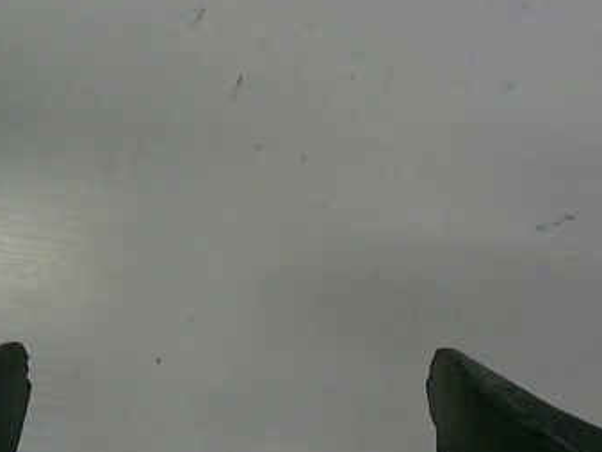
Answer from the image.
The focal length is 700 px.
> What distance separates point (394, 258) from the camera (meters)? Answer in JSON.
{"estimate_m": 0.300}
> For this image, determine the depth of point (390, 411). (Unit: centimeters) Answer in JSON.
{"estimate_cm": 28.6}
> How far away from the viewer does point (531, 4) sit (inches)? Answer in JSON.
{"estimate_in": 13.1}
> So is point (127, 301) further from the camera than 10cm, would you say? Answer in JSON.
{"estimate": true}
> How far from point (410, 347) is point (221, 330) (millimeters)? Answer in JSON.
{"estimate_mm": 79}
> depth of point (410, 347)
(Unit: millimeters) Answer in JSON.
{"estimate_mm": 293}
